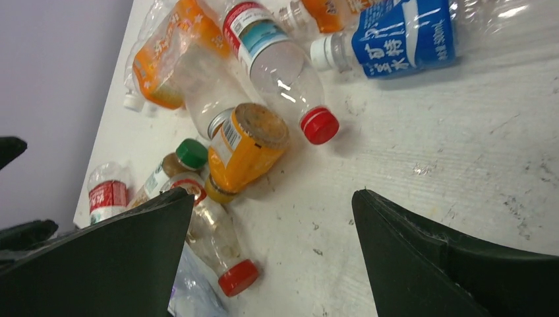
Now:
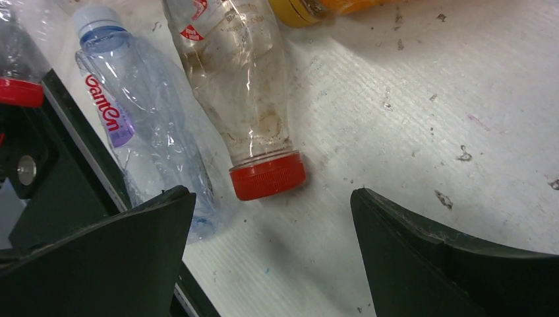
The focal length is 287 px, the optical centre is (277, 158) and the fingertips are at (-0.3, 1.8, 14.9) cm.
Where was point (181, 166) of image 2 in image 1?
[202, 294]
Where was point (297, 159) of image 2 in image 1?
[248, 262]
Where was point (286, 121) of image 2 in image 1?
[238, 246]
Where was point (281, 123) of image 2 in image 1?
[232, 249]
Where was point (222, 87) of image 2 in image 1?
[204, 244]
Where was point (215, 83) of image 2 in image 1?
[202, 244]
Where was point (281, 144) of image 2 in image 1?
[236, 259]
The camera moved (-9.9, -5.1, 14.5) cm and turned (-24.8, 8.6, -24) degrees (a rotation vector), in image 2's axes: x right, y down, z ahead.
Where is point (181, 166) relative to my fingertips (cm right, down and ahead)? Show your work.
Same point in image 1: (202, 294)
Lens distortion: small
Corrected for the turn = (202, 294) rotated by (24.8, -8.6, 24) degrees = (139, 119)
Shift in y = 119 - 166 = -47 px
Pixels from centre = 119 - 158 = -39 px
Depth = (focal length * move down - pixels from centre * move ahead) / shift = (287 * (-5.1) - (-39) * 14.5) / (-47) = (-1463.7 - (-565.5)) / (-47) = -898.2 / (-47) = 19.1 cm
Right of the camera = (x - centre x) * depth / focal length = (181 - 277) * 19.1 / 287 = -6.4 cm
Down from the camera = (y - centre y) * depth / focal length = (166 - 158) * 19.1 / 287 = 0.5 cm
From the fingertips = (right, down, depth) - fingertips = (-6.4, 0.5, 19.1) - (-0.3, 1.8, 14.9) = (-6.1, -1.3, 4.2) cm
If I closed now, would that point be between the fingertips? no
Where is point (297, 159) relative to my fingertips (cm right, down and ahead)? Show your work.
Same point in image 1: (248, 262)
Lens distortion: small
Corrected for the turn = (248, 262) rotated by (24.8, -8.6, 24) degrees = (192, 109)
Shift in x = 192 - 297 = -105 px
Pixels from centre = 192 - 277 = -85 px
Depth = (focal length * move right - pixels from centre * move ahead) / shift = (287 * (-9.9) - (-85) * 14.5) / (-105) = (-2841.3 - (-1232.5)) / (-105) = -1608.8 / (-105) = 15.3 cm
Right of the camera = (x - centre x) * depth / focal length = (297 - 277) * 15.3 / 287 = 1.1 cm
Down from the camera = (y - centre y) * depth / focal length = (159 - 158) * 15.3 / 287 = 0.1 cm
From the fingertips = (right, down, depth) - fingertips = (1.1, 0.1, 15.3) - (-0.3, 1.8, 14.9) = (1.4, -1.7, 0.4) cm
If I closed now, would that point be between the fingertips? no
